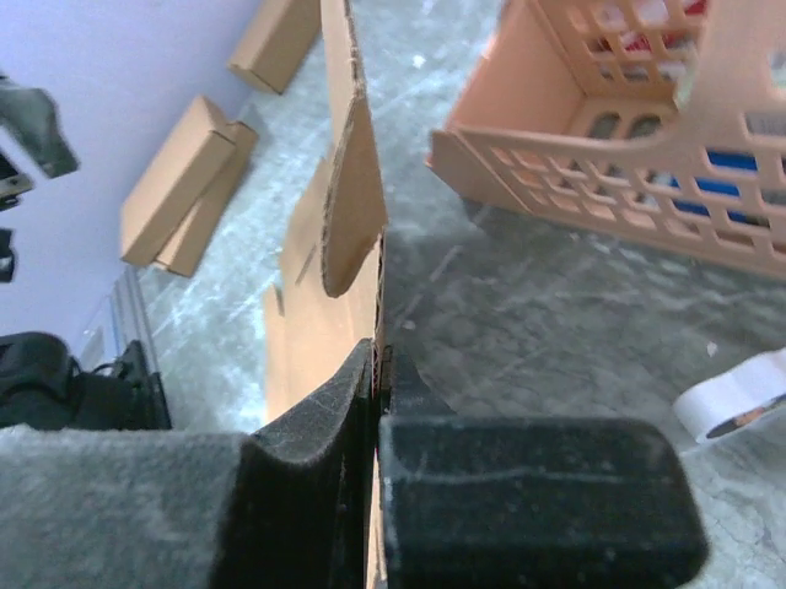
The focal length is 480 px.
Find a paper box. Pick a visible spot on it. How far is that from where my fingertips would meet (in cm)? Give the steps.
Where the fingertips would meet: at (392, 345), depth ≈ 14.9 cm
Paper box: at (181, 254), depth ≈ 57.7 cm
Forward = object depth - fingertip depth = 57.7 - 14.9 = 42.8 cm
Right of the fingertips ≈ -26.2 cm
Down from the fingertips ≈ -6.1 cm
Total distance = sqrt(forward^2 + right^2 + down^2) = sqrt(42.8^2 + (-26.2)^2 + (-6.1)^2) = 50.6 cm
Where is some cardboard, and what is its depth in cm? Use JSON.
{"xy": [265, 60], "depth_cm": 58.5}
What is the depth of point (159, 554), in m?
0.03
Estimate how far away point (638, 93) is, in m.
0.27
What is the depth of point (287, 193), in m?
0.51
